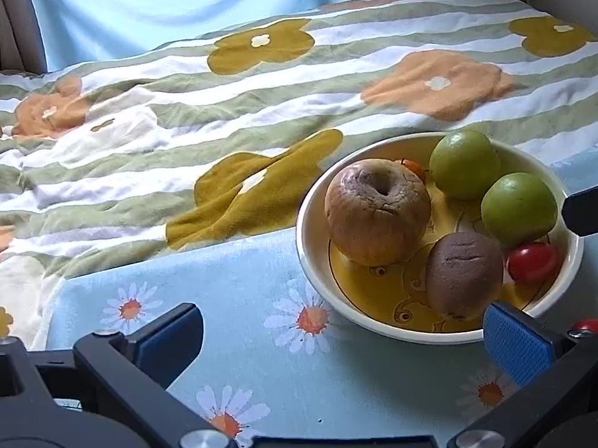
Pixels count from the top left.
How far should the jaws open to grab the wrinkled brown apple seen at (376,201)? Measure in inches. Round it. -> That'd be about 3 inches.
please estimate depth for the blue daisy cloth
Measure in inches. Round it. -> The depth is 11 inches.
